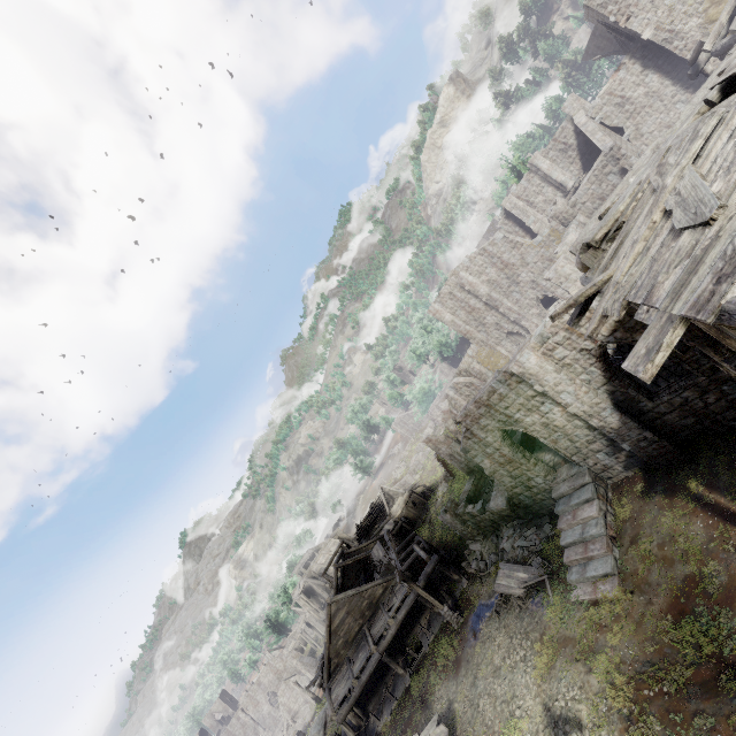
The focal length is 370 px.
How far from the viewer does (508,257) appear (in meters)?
33.5

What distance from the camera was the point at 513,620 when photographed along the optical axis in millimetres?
18359

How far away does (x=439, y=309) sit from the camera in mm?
39844

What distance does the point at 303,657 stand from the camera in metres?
54.3

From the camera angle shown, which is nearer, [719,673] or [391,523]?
[719,673]

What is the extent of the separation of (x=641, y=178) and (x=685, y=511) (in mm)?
13026

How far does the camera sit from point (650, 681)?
11242 mm

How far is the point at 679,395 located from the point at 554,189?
100 ft

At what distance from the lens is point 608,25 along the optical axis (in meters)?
26.9

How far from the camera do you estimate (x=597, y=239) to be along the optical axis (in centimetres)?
700

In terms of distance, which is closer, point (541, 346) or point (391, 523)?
point (541, 346)

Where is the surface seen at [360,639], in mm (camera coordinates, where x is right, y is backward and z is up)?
(-527, -25922, -19158)

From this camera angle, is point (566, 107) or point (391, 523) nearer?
point (566, 107)

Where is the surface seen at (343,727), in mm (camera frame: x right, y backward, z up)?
(-1537, -22875, -22339)

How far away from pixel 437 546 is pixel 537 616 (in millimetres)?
17192

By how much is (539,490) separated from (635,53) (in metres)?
31.6

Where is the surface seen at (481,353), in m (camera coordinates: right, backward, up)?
(11.64, -37.81, 1.48)

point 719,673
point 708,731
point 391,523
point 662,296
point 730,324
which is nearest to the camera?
point 730,324

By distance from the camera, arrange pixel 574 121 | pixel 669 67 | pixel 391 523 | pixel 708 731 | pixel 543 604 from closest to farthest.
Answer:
1. pixel 708 731
2. pixel 543 604
3. pixel 669 67
4. pixel 574 121
5. pixel 391 523

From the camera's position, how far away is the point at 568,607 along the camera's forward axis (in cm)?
1568

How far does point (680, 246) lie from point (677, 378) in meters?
12.4

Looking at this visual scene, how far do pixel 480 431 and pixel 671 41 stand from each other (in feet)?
96.4

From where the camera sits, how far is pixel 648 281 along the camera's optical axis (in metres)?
4.75
